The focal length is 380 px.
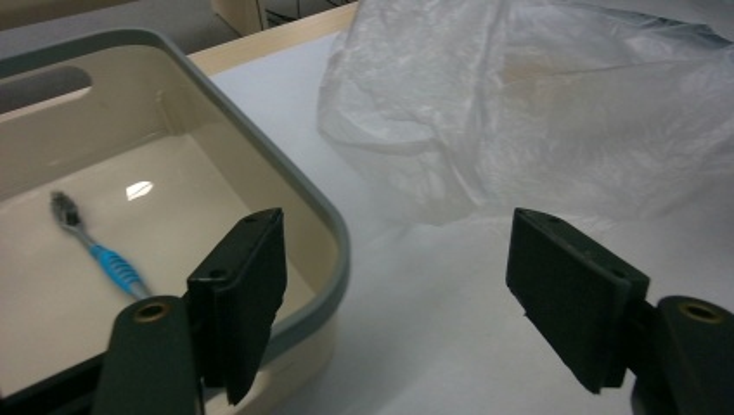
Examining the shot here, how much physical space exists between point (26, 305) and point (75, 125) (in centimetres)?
13.4

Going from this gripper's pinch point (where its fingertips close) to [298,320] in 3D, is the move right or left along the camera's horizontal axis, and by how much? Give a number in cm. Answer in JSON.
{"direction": "left", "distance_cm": 3.3}

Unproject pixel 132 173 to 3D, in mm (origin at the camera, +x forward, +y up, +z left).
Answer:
(291, 27, 183)

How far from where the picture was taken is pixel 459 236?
261 millimetres

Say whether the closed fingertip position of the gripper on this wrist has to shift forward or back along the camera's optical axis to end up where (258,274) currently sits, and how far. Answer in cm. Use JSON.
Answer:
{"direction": "back", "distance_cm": 3.6}

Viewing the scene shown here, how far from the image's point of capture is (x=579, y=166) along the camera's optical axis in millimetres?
302

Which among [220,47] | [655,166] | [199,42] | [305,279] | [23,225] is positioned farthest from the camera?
[199,42]

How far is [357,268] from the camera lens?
24.3 centimetres

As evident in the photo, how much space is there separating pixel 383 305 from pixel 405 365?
0.123 feet

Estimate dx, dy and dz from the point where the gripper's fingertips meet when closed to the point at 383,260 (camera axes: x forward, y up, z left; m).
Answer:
(0.134, -0.027, -0.001)

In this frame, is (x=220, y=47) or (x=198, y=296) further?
(x=220, y=47)

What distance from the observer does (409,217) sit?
271 millimetres

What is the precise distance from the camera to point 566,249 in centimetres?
7.7

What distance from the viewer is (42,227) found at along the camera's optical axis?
258 mm

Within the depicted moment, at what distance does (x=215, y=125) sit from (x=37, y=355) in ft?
0.531

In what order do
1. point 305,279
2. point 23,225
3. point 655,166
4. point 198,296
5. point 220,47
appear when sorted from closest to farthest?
1. point 198,296
2. point 305,279
3. point 23,225
4. point 655,166
5. point 220,47

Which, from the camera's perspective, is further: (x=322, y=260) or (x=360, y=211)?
(x=360, y=211)

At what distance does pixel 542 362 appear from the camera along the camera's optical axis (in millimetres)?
207

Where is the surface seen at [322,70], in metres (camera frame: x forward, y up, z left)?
(0.396, 0.146, 0.047)

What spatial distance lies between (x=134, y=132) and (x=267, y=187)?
173 millimetres

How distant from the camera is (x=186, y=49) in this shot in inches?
69.79

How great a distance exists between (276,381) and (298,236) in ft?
0.238

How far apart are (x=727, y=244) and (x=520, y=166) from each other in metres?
0.147

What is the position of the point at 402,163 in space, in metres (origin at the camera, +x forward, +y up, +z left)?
(0.304, 0.036, -0.029)

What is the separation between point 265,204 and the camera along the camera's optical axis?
230mm

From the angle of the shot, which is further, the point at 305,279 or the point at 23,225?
the point at 23,225

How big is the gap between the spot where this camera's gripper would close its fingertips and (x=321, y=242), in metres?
0.071
